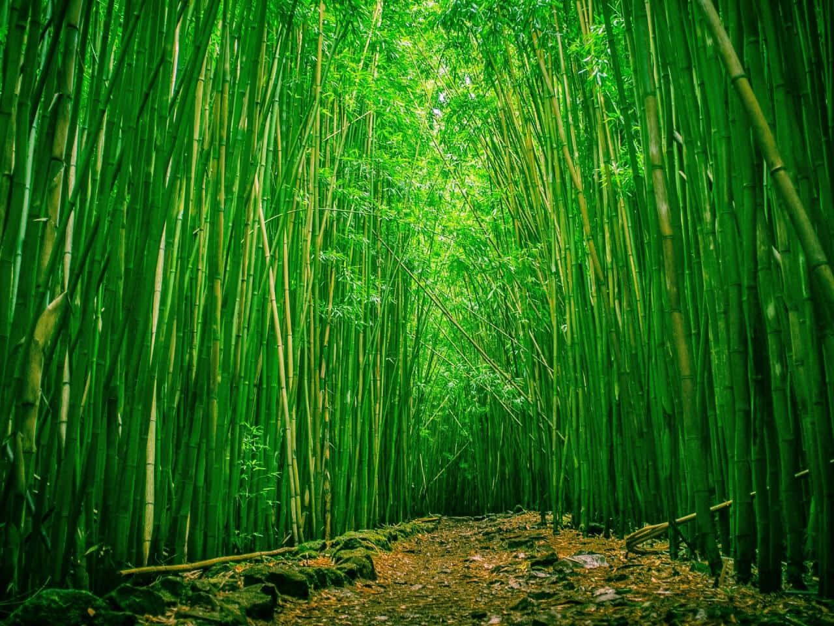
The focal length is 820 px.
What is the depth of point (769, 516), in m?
3.994
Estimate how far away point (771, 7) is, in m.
3.884
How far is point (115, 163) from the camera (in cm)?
432.6
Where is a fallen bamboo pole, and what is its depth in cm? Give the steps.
Location: (204, 563)
Endpoints: (121, 574), (296, 548)
Size in the image = √((296 − 121)² + (574 − 548)²) = 177 px
True size ≈ 104.9 cm
Distance from the camera = focal length × true size ÷ size in the image = 820 × 104.9 ÷ 177 = 486.0 cm
